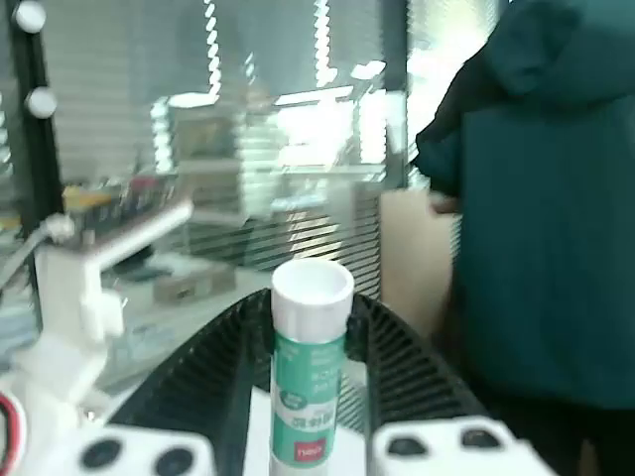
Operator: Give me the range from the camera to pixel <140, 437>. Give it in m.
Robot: 0.074 m
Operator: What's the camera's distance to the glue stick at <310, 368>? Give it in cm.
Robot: 12.6 cm
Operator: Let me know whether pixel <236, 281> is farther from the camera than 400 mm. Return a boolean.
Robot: true
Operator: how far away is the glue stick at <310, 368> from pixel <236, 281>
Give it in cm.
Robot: 83.7 cm
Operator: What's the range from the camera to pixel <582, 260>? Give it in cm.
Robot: 61.7 cm
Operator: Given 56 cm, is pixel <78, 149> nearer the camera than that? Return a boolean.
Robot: false
